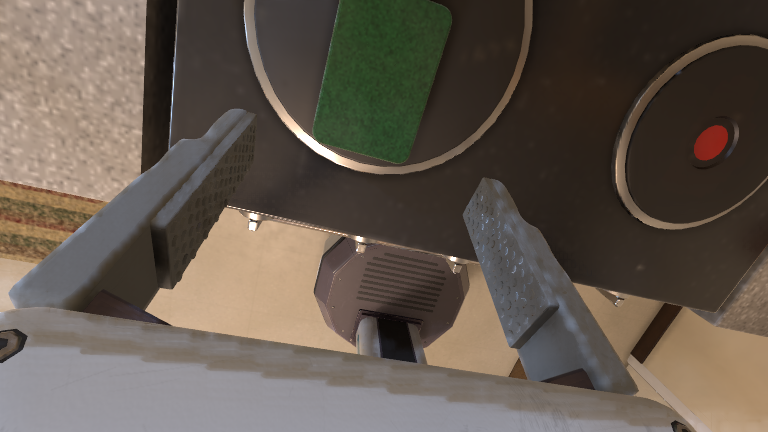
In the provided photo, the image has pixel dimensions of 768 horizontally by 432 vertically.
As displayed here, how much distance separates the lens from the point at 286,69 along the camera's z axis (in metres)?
0.222

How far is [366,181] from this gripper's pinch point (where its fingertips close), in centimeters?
12.1

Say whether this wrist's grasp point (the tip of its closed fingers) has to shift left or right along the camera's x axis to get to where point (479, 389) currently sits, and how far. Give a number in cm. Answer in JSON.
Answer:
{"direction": "right", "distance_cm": 2.0}

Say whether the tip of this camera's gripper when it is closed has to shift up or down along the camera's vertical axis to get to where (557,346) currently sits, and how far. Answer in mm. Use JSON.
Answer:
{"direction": "down", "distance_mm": 55}

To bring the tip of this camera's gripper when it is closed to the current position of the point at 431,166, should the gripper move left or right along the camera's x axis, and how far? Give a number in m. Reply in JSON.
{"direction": "right", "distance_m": 0.043}

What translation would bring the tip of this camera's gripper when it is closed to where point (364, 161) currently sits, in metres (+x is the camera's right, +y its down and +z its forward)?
(-0.009, -0.020, 0.106)

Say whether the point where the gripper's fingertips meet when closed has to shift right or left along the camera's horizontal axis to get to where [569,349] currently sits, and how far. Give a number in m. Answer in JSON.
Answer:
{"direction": "right", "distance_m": 0.053}

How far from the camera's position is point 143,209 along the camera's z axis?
0.073 m

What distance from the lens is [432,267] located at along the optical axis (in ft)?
3.539

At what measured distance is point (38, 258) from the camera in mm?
1193

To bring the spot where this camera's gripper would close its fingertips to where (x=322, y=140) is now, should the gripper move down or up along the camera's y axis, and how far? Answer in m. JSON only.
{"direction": "up", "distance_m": 0.027}

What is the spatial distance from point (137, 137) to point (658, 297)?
48.9 cm

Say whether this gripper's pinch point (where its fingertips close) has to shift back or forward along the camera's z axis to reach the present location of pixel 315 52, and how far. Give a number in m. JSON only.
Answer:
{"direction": "forward", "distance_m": 0.076}

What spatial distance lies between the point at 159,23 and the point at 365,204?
190mm

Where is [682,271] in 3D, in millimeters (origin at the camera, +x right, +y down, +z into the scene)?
(297, 55, 332)

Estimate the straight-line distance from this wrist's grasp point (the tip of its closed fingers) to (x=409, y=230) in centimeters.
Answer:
14.7

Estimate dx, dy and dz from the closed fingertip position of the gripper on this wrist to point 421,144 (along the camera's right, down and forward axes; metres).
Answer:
(0.034, -0.033, 0.106)

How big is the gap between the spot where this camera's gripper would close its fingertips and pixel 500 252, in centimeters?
6.3

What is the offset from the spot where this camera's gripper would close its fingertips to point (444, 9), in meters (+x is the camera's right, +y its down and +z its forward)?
(0.040, -0.097, 0.045)

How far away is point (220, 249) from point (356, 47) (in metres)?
1.236
